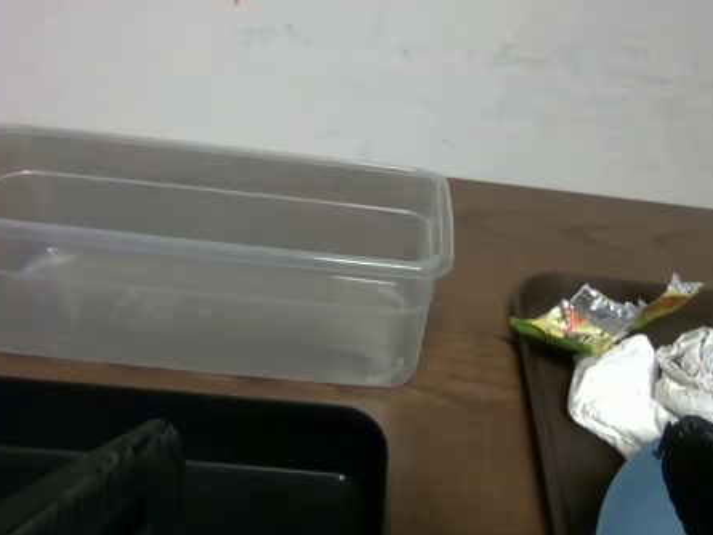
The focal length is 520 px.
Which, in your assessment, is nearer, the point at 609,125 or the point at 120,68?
the point at 609,125

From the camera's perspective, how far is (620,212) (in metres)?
0.560

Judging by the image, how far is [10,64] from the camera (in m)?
0.609

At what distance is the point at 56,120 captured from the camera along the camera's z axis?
0.637 metres

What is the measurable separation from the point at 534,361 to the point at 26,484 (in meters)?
0.288

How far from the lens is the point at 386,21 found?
525mm

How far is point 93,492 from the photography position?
0.080 m

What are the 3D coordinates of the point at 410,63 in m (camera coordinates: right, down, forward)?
(0.058, -0.216, 0.544)

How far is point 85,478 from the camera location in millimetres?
79

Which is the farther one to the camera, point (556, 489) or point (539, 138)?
point (539, 138)

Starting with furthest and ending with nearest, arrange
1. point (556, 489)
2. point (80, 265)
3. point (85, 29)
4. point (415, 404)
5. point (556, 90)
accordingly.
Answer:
point (85, 29)
point (556, 90)
point (415, 404)
point (80, 265)
point (556, 489)

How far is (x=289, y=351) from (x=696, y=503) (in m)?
0.254

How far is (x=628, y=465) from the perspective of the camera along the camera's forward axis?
0.225 meters

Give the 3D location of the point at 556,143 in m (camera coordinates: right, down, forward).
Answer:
(0.227, -0.141, 0.566)

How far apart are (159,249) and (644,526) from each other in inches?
10.48

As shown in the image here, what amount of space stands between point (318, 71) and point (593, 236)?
0.339 metres

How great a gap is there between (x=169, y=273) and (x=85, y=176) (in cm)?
17.3

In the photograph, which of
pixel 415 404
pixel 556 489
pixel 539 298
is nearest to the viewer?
pixel 556 489

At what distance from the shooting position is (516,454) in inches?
11.23

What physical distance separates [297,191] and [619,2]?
377 millimetres

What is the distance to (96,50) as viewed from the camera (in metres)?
0.586

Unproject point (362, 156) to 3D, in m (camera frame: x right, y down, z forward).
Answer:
(0.009, -0.129, 0.608)

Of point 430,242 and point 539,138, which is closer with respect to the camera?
point 430,242
